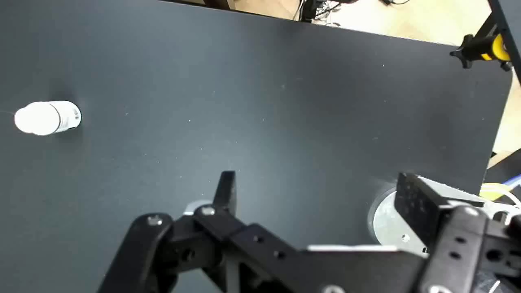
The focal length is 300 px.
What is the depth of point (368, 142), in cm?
59.4
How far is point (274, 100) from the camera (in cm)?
58.0
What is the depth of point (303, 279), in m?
0.073
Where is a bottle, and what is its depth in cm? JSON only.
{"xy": [47, 118], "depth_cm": 50.4}
